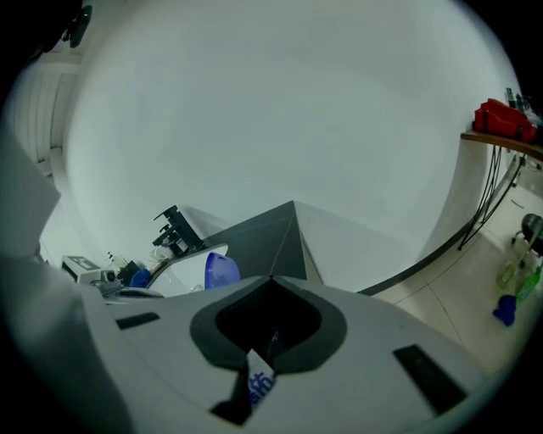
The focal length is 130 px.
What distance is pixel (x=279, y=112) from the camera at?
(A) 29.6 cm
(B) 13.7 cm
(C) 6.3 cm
(A)
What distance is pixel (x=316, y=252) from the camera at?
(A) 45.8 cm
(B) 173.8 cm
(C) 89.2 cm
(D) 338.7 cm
(A)
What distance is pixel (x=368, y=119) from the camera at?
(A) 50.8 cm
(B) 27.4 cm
(B)
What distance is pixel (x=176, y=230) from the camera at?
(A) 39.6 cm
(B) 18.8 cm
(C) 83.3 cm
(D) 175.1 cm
(A)
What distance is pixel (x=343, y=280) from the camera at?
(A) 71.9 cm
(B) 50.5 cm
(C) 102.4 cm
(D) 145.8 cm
(B)
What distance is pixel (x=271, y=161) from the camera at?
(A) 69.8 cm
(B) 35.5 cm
(B)
